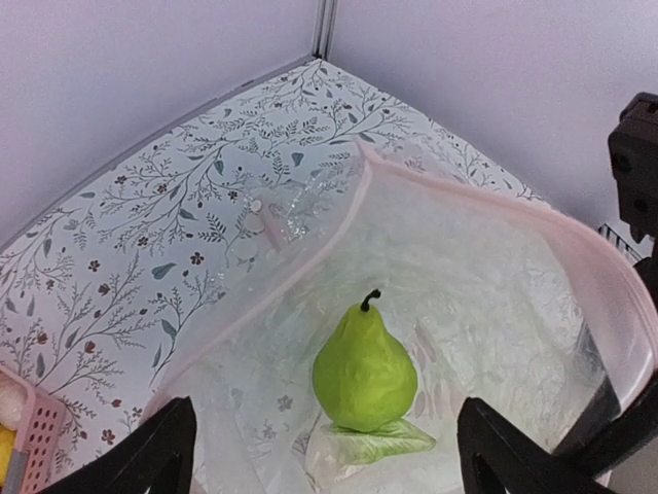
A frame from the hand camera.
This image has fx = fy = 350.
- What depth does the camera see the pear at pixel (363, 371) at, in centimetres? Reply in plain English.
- In this image, the depth of the pear at pixel (363, 371) is roughly 19.9 centimetres.
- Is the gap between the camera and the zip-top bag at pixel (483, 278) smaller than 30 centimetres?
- No
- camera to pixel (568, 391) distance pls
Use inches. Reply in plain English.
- In this image, the depth of pixel (568, 391) is roughly 14.2 inches.
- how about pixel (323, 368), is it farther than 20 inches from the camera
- No
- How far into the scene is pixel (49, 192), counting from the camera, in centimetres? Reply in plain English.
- Pixel (49, 192) sits 42.2 centimetres from the camera.
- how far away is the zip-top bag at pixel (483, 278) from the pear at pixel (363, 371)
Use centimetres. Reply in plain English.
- Measured point to point, the pear at pixel (363, 371) and the zip-top bag at pixel (483, 278) are 30.6 centimetres apart.
